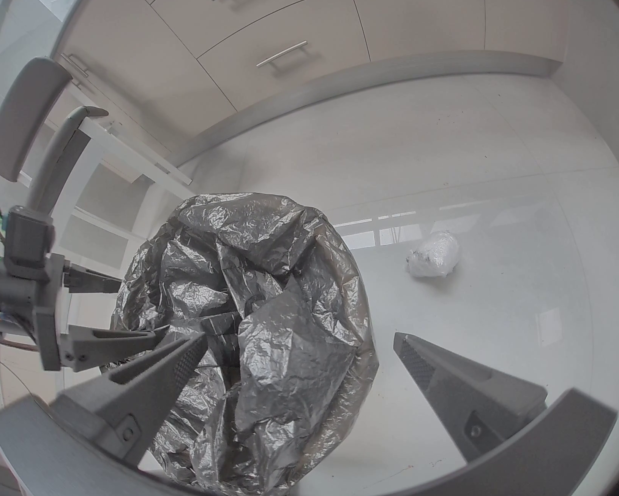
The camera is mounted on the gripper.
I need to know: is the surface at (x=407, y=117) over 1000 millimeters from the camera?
No
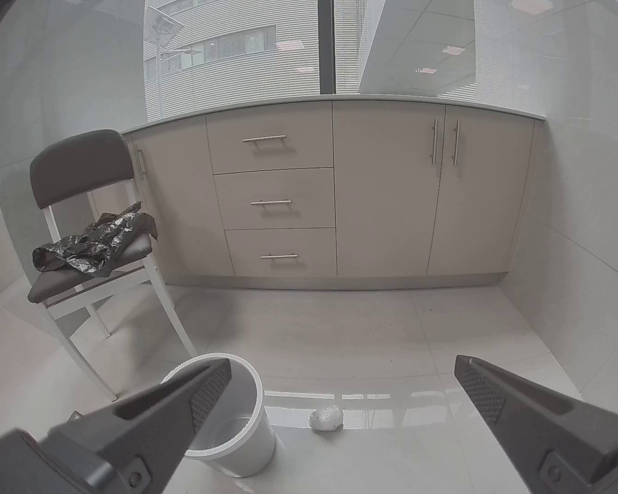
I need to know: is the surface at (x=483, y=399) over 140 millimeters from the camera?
No
